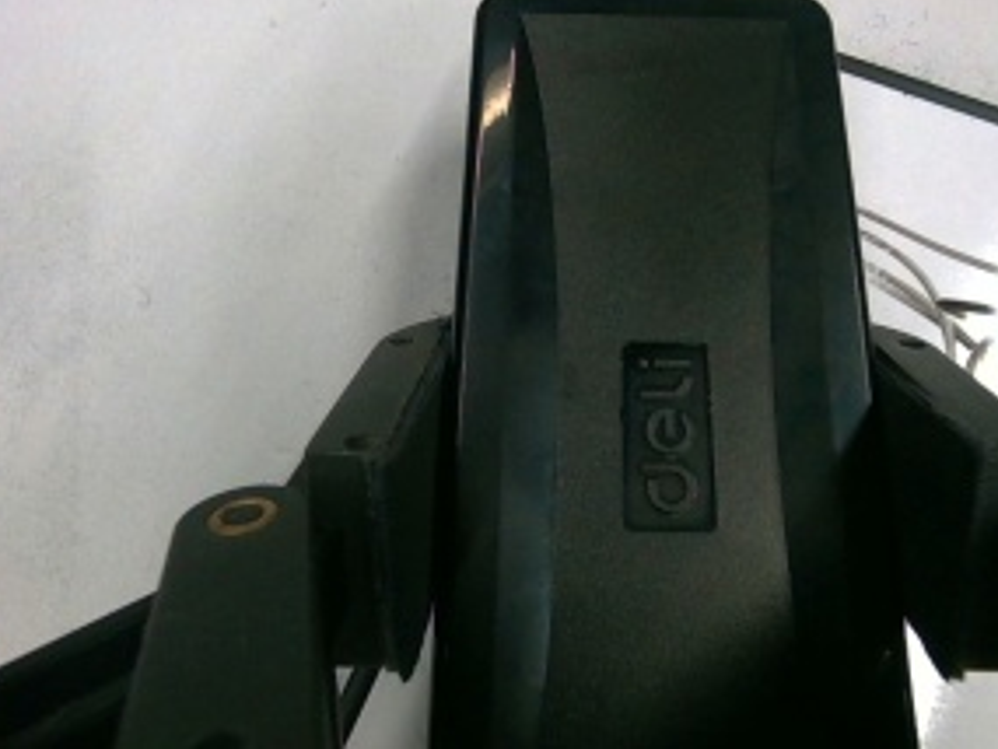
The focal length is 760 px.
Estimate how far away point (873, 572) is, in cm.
7.4
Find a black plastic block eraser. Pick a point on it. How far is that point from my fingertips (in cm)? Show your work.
Where the fingertips would meet: at (646, 379), depth ≈ 11.4 cm
Black plastic block eraser: at (653, 365), depth ≈ 7.9 cm
Forward = object depth - fingertip depth = 7.9 - 11.4 = -3.5 cm
Right of the fingertips ≈ -0.2 cm
Down from the fingertips ≈ -0.4 cm
Straight-line distance = √(forward² + right² + down²) = √((-3.5)² + (-0.2)² + (-0.4)²) = 3.5 cm
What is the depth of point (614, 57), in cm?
9.0
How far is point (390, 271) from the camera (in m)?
0.13
